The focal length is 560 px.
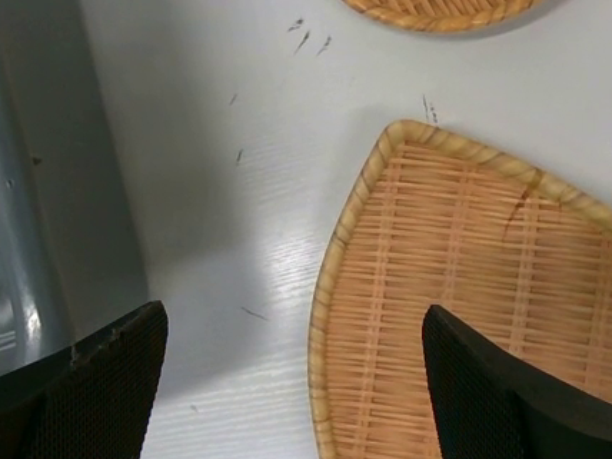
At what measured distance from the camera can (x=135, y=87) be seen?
1.192 feet

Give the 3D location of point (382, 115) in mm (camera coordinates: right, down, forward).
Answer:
(45, -67, 330)

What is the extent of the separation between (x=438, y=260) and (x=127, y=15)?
250 millimetres

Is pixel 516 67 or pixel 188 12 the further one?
pixel 188 12

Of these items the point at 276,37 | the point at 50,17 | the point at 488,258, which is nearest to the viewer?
the point at 488,258

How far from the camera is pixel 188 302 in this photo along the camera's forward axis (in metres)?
0.35

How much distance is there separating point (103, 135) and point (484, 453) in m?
0.33

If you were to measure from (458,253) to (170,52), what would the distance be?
0.22 m

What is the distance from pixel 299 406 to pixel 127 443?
0.744 feet

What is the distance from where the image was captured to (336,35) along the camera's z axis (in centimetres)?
33.7

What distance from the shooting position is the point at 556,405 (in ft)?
0.26

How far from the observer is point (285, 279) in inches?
13.38

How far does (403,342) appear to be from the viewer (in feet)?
1.02

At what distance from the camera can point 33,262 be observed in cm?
21.8

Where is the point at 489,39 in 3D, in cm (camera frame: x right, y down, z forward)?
(10.4, -10.7, 31.7)

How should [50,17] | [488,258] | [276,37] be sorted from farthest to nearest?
[50,17] > [276,37] > [488,258]

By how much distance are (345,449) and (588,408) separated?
24.2 centimetres

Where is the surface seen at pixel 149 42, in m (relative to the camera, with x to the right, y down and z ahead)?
(-0.100, -0.119, 0.362)

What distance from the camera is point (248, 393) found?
0.34 metres

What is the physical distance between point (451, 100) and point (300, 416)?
0.676ft

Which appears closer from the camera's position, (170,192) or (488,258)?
(488,258)

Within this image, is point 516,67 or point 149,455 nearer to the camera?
point 516,67

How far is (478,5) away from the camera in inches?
11.96
